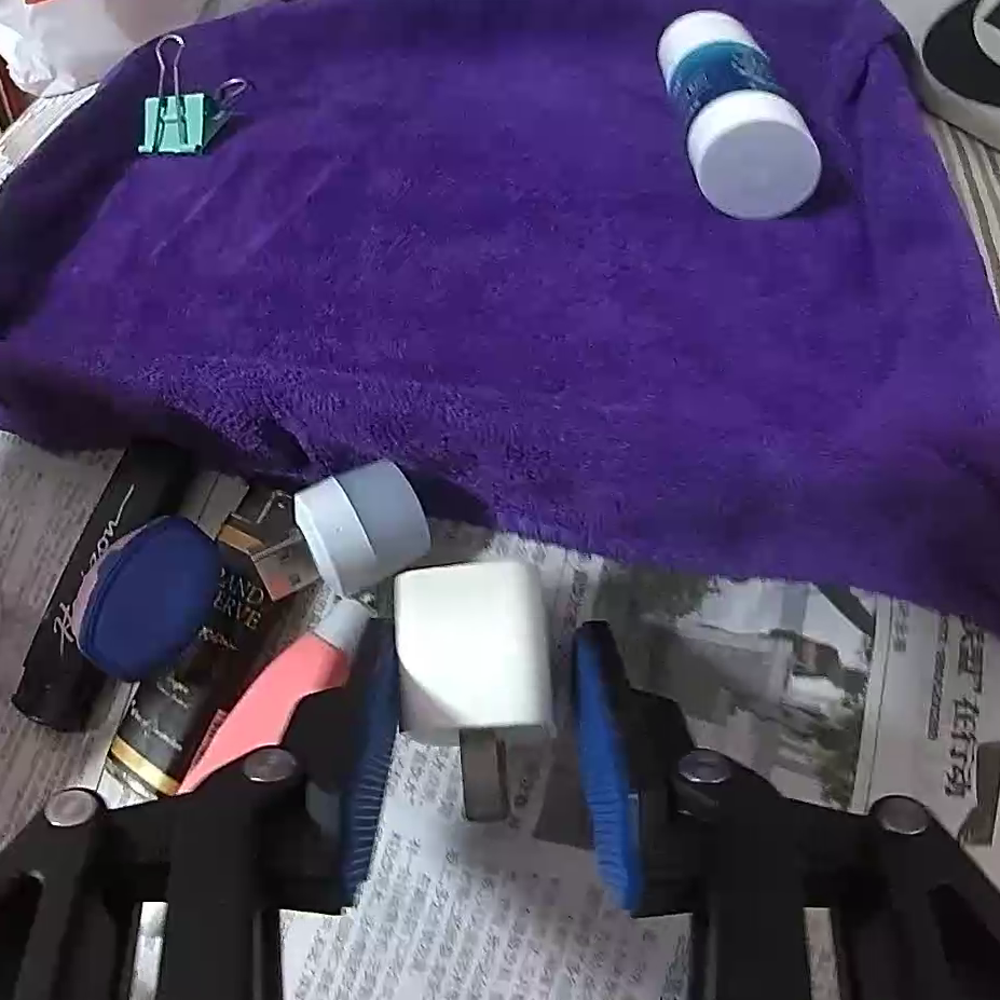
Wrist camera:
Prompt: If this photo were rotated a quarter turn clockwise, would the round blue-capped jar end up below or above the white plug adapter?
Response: Above

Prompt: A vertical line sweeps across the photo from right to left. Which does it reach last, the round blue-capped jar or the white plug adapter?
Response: The round blue-capped jar

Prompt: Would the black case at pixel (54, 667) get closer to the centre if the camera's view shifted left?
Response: Yes

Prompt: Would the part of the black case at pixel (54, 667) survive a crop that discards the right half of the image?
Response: Yes

